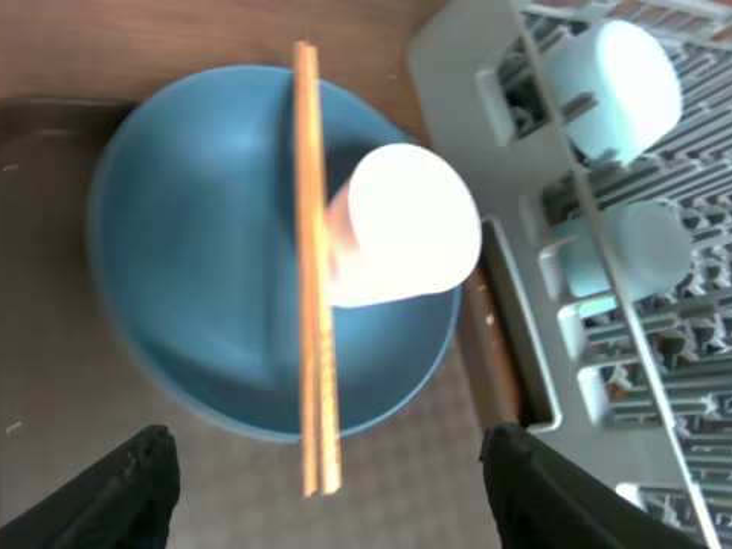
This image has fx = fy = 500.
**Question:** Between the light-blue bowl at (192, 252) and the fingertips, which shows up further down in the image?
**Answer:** The fingertips

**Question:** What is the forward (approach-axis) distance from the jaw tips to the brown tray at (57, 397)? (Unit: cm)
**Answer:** Around 10.9 cm

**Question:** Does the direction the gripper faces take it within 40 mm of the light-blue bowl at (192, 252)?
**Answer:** Nope

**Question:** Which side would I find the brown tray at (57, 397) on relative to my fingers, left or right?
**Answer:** Left

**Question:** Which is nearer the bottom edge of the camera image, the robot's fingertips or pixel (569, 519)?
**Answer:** Pixel (569, 519)

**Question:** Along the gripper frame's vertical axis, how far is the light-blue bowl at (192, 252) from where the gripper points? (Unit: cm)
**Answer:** Down by 3.7 cm

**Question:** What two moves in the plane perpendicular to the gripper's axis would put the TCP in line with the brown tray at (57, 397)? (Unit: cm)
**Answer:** Left by 12.5 cm / down by 7.9 cm

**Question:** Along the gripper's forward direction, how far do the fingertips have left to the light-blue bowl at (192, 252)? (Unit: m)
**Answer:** Around 0.181 m

